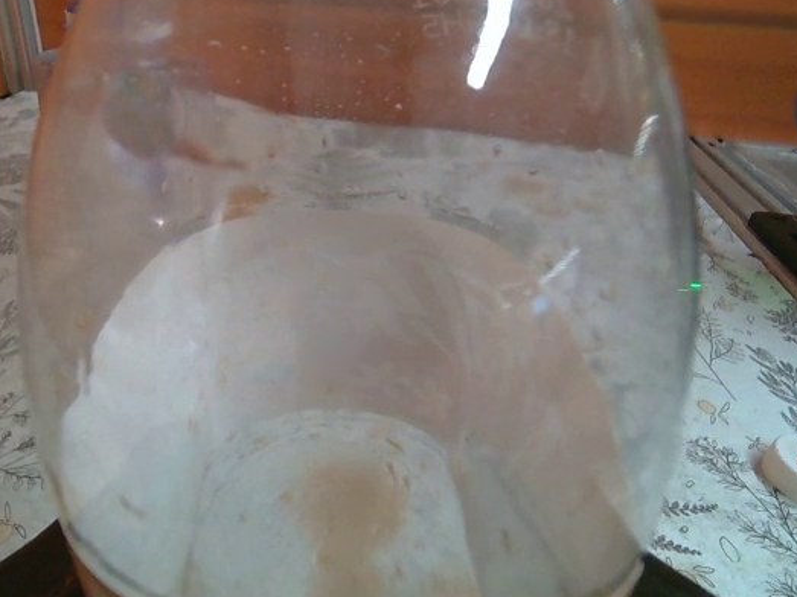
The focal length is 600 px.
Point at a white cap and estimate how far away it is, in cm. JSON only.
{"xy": [782, 466], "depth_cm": 24.5}
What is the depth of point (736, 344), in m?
0.331
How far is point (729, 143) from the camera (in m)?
0.626
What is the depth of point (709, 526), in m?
0.230
